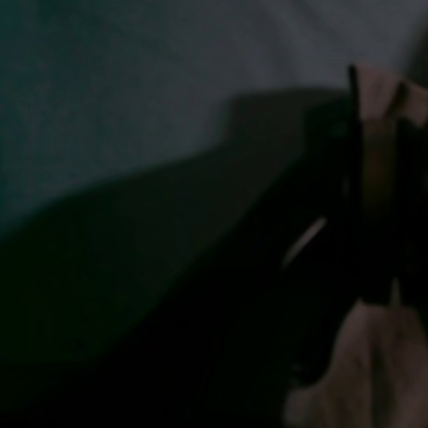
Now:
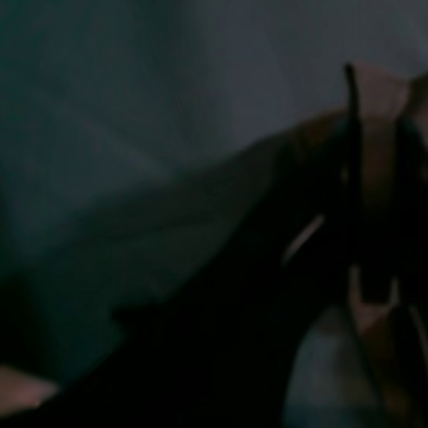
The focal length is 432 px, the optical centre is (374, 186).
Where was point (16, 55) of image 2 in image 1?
out of view
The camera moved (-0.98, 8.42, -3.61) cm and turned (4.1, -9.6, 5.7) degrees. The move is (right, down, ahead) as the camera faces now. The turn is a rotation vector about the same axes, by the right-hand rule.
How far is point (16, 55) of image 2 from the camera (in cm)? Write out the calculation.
In image 1: out of view, so can't triangulate
Estimated depth ≈ 14.5 cm
